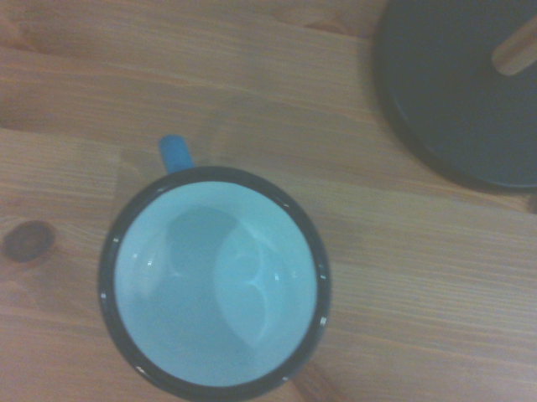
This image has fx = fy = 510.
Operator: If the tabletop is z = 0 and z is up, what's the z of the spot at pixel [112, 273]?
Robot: It's 7.6 centimetres up.
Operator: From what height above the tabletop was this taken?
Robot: The camera is at 28.0 centimetres.
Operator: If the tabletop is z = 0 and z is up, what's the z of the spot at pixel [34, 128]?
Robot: Its height is 0.0 centimetres.
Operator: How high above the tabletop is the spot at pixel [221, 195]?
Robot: Its height is 7.0 centimetres.
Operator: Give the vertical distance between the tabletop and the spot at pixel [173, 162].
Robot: Its height is 6.3 centimetres.
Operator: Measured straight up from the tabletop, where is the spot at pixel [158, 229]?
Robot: Its height is 6.8 centimetres.
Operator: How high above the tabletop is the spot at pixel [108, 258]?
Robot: It's 7.6 centimetres up.
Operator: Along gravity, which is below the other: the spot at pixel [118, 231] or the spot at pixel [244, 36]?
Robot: It's the spot at pixel [244, 36].
